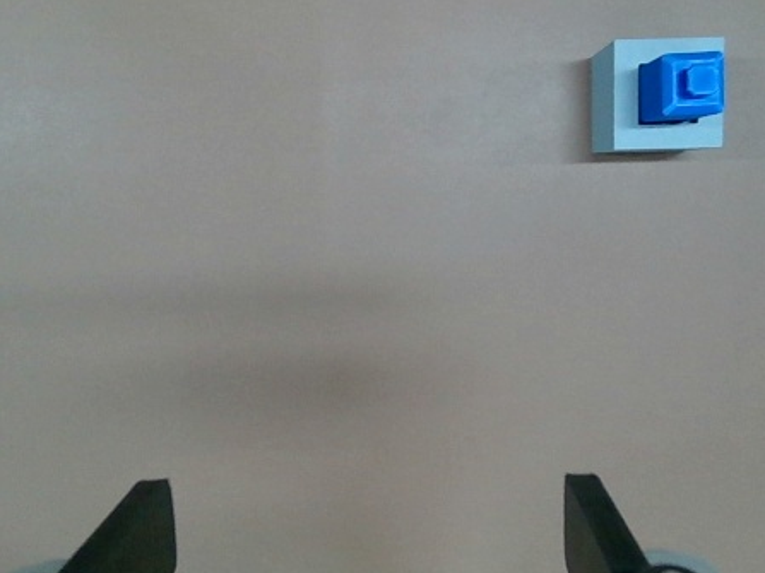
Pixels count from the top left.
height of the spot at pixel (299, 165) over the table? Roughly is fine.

It's 0 cm up.

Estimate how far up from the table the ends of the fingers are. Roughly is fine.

The tips are 49 cm up.

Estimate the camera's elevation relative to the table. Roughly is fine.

It's 64 cm up.

